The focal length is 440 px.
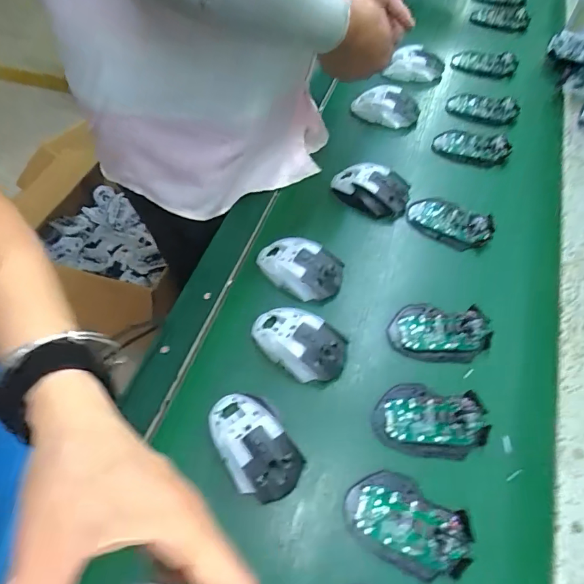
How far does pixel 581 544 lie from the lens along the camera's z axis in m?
0.40

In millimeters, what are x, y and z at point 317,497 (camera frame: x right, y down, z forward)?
(25, 203, 432)

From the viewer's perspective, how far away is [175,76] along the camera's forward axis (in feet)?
1.53

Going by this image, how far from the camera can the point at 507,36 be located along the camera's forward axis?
3.150ft

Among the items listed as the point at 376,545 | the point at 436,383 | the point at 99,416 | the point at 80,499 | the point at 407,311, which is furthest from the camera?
the point at 407,311

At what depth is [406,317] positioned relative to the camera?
1.733ft

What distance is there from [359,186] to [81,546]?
54.7cm

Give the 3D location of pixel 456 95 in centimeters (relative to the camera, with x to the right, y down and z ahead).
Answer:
(29.4, -35.2, 78.6)

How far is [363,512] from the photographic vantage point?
0.42 m

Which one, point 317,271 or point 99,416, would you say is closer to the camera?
point 99,416

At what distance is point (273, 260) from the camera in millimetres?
566

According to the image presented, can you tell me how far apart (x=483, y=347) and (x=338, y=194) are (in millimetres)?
290

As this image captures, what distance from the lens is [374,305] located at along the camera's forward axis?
21.63 inches

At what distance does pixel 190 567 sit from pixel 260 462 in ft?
0.81

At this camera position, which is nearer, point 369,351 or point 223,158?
point 369,351

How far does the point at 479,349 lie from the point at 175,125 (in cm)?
45.1

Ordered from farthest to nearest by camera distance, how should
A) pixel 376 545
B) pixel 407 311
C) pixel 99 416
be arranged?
pixel 407 311 → pixel 376 545 → pixel 99 416

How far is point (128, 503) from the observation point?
7.13 inches

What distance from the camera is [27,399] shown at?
224mm

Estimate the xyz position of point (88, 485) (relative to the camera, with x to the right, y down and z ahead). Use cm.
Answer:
(-8.3, 7.9, 18.0)

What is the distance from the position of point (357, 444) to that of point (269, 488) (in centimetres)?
10.0

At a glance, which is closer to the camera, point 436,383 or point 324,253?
point 436,383

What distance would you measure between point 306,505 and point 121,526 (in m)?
0.29
